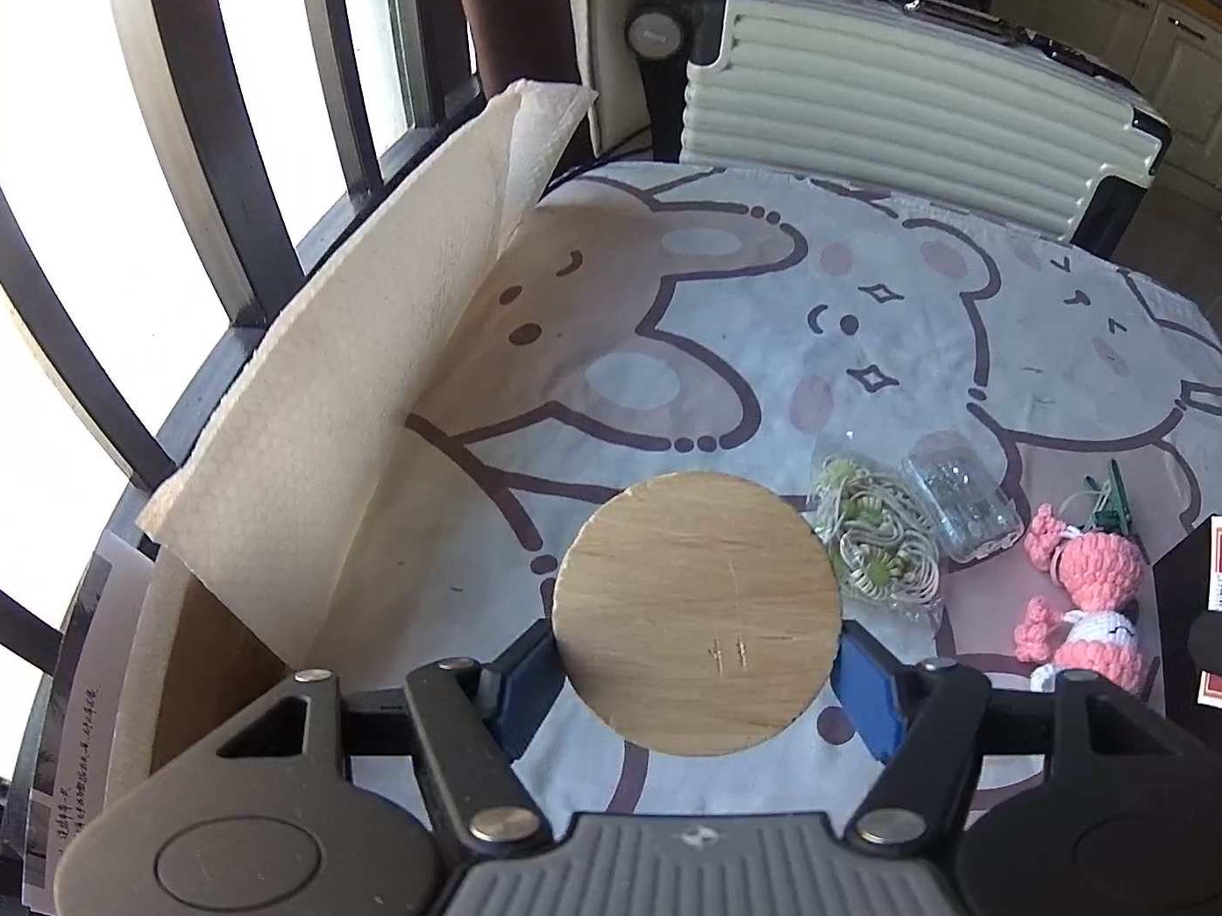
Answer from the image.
> So how far away from us is the round wooden disc at (697, 607) in this picture, in cm? Digits only.
12.4
> width check, the round wooden disc at (697, 607) vs 9cm: is it wider
Nope.
